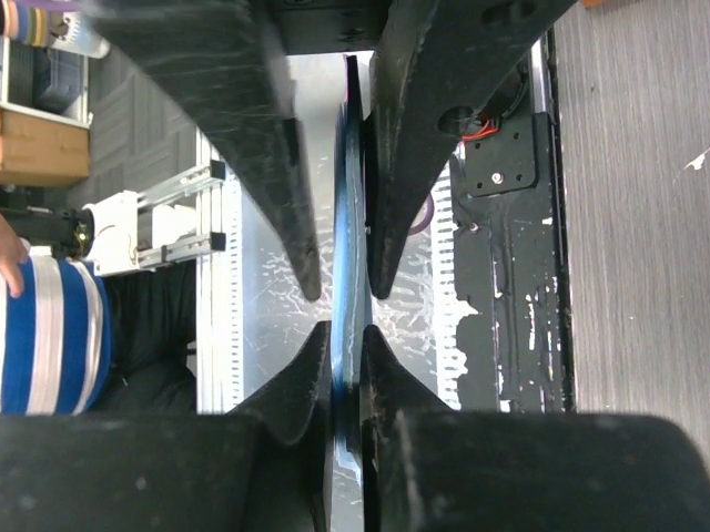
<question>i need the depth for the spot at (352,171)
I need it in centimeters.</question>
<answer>13.0 centimeters</answer>
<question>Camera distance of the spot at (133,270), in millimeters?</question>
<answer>924 millimeters</answer>
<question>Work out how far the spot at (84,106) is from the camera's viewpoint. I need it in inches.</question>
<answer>131.1 inches</answer>
